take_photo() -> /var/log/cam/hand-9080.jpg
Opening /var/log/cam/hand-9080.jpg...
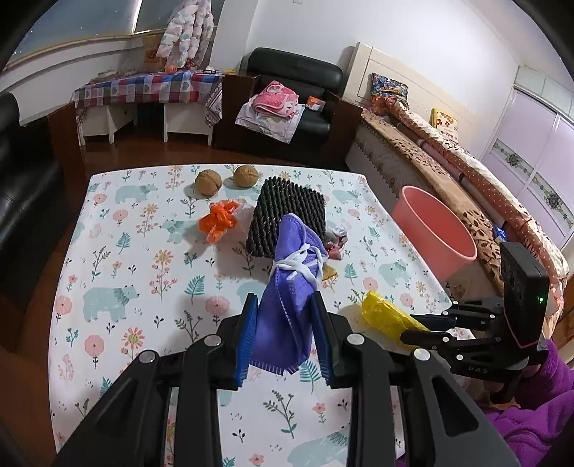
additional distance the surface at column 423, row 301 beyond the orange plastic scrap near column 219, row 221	39 mm
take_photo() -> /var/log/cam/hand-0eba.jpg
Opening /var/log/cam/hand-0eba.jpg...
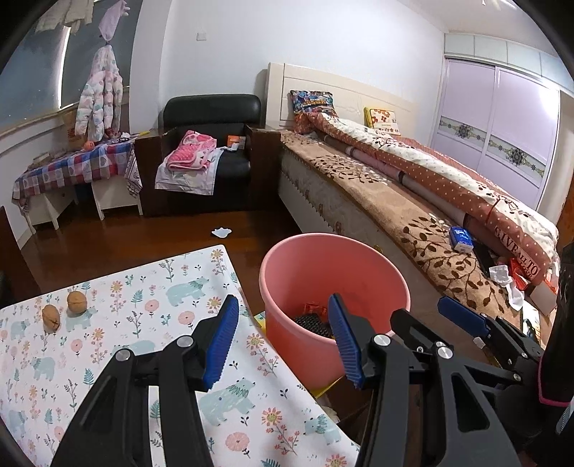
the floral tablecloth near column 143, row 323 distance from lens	237 mm
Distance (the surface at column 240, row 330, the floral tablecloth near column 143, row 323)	135 mm
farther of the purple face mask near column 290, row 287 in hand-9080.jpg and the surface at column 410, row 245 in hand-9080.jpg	the surface at column 410, row 245 in hand-9080.jpg
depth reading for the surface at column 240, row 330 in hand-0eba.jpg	253 mm
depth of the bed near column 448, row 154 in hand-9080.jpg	844 mm
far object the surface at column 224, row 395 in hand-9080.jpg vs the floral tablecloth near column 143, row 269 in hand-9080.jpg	the floral tablecloth near column 143, row 269 in hand-9080.jpg
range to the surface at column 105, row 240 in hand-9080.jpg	199 mm
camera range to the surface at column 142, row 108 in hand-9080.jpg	1414 mm
